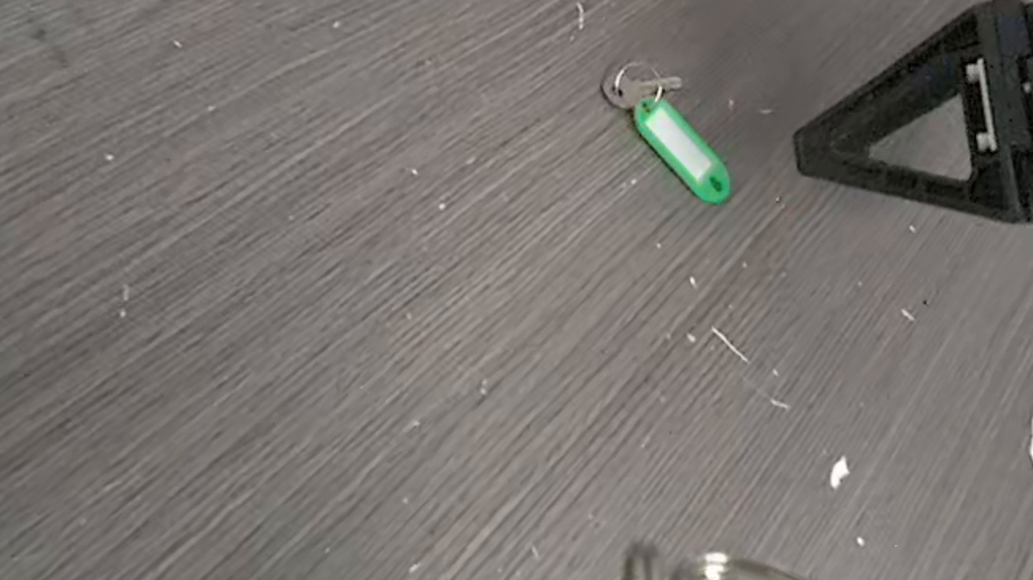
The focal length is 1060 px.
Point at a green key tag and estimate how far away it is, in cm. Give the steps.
Position in the image: (637, 87)
Opposite edges: (624, 67), (730, 189)
Size in the image = √((730 - 624)² + (189 - 67)²) = 162 px
Real size ≈ 6.3 cm
Distance = focal length × real size / size in the image = 1060 × 6.3 / 162 = 41.2 cm
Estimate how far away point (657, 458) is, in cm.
34.8
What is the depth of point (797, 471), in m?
0.373
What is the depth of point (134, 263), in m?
0.297
